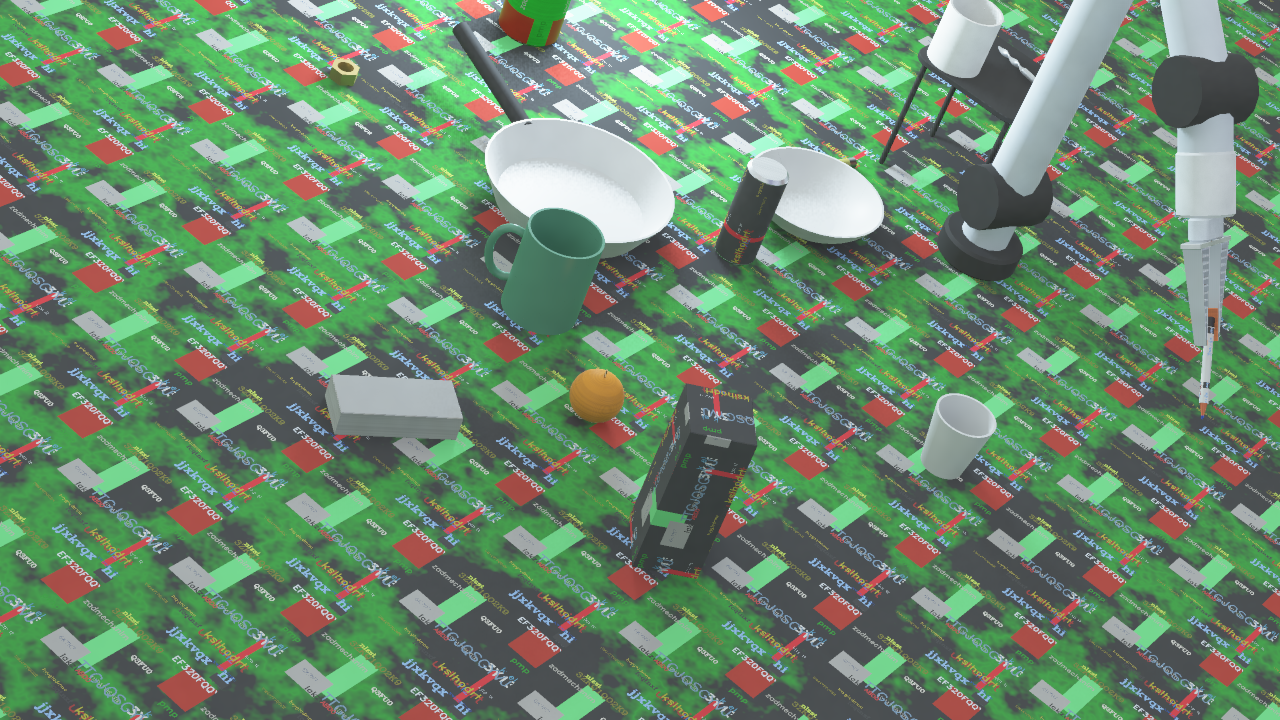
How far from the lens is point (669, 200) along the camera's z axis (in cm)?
320.4

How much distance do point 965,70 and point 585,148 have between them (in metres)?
0.506

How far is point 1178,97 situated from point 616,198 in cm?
69.7

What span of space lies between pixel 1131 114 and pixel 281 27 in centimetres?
126.7

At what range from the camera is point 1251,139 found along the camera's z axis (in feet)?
12.639

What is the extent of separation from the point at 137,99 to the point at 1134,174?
1410 millimetres

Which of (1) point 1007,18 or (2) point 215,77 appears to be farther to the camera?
(1) point 1007,18

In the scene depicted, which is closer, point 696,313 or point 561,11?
point 696,313

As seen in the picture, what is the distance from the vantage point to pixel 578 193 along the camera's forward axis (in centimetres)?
322.2

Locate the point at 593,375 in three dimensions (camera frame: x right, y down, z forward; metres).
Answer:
(-0.051, 0.017, 2.882)

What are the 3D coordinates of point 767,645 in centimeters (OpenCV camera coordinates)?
(13.2, 29.7, 272.4)

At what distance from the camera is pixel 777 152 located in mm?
3362

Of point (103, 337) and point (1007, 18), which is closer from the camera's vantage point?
point (103, 337)

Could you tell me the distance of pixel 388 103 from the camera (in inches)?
127.96

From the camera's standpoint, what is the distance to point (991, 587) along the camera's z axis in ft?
9.527

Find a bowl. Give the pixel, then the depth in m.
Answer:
[824,198], 3.376 m

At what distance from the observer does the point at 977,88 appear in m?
3.363

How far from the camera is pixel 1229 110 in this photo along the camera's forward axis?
2.994m
